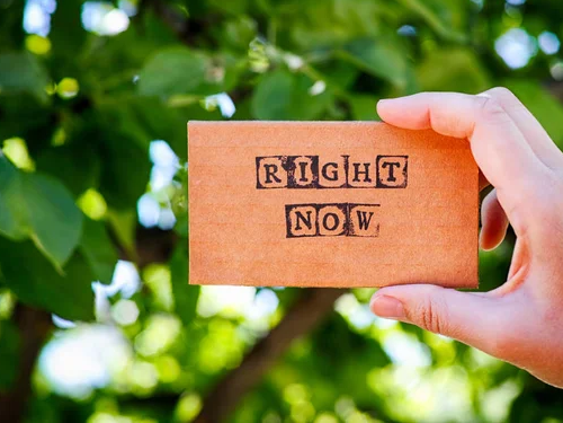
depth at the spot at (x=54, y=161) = 44.9 cm
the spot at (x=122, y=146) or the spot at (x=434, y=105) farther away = the spot at (x=122, y=146)
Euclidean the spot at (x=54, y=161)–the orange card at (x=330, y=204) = 13.7 cm
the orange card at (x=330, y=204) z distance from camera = 36.2 cm
